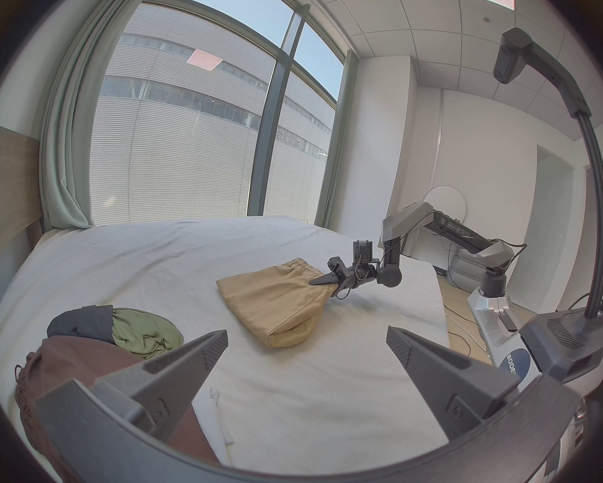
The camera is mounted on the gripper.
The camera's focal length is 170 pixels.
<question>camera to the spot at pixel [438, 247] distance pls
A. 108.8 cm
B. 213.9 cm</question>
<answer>B.</answer>
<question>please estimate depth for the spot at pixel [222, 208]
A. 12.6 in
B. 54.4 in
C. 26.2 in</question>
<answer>B.</answer>
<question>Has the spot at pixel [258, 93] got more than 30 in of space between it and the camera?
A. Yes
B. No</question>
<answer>A.</answer>
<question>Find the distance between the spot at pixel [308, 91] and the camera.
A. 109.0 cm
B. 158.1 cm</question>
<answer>B.</answer>
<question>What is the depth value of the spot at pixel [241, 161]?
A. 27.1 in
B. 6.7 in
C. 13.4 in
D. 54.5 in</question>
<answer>D.</answer>
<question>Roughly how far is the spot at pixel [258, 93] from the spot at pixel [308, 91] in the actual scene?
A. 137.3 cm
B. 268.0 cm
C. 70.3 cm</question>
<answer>C.</answer>
